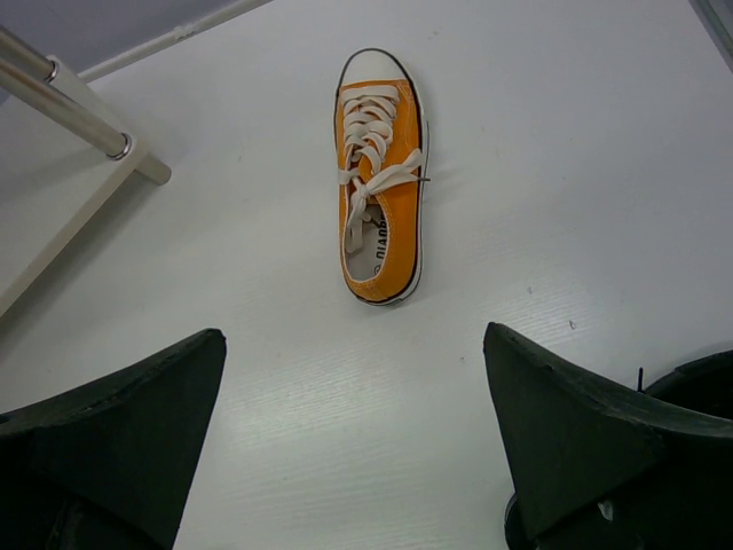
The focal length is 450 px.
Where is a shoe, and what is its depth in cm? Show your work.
Pixel: (380, 126)
Opposite edges: (339, 177), (424, 177)
Span in pixels = 424 - 339 = 85 px
Real span ~ 7.2 cm
Depth = focal length * real span / span in pixels = 450 * 7.2 / 85 = 38.1 cm
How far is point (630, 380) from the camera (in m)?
0.339
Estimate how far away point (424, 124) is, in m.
0.416
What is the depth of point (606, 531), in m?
0.075
